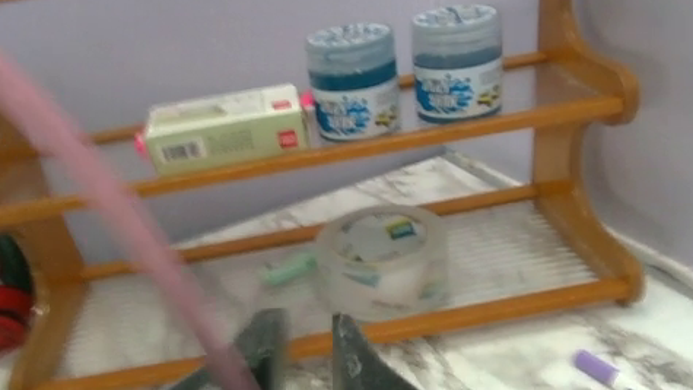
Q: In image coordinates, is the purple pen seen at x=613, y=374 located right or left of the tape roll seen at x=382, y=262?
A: right
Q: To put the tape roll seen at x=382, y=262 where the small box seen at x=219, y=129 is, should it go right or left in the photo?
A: left
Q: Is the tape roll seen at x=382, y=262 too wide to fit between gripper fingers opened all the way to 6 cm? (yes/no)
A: yes
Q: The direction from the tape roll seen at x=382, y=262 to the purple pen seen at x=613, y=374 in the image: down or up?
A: down
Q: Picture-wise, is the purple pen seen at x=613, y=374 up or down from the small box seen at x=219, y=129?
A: down
